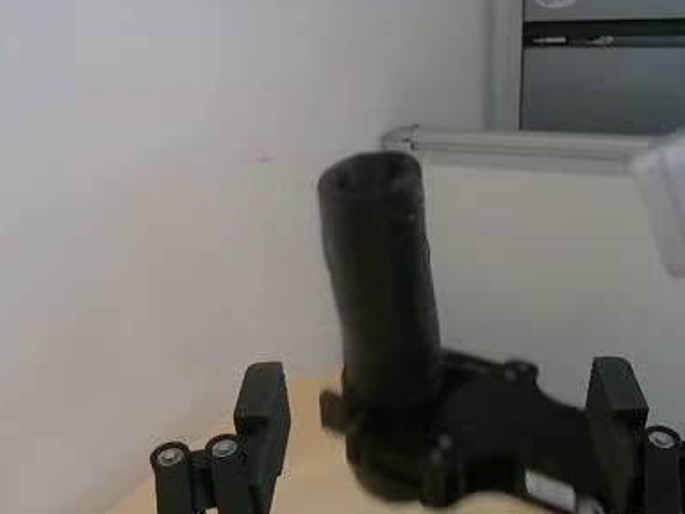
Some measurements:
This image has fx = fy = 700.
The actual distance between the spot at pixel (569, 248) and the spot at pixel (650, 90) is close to 35.7cm.
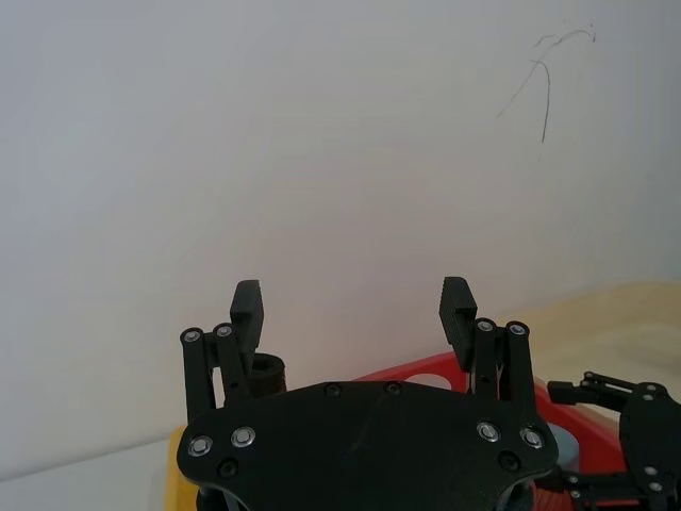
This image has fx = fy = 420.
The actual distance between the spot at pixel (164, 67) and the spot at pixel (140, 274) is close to 21.0cm.
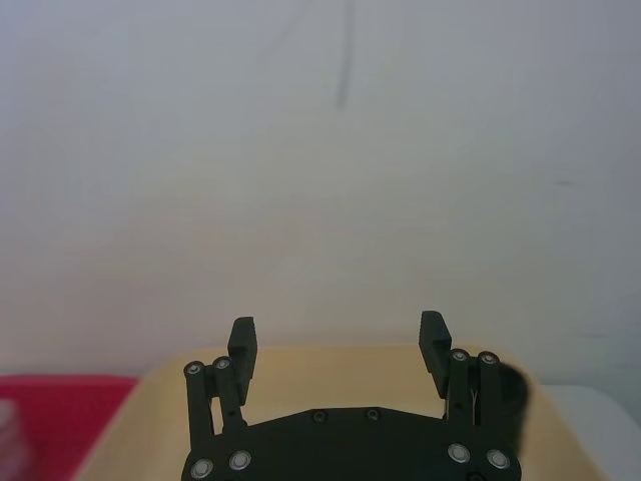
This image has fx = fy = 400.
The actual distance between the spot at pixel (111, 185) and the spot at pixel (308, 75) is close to 23.1cm.
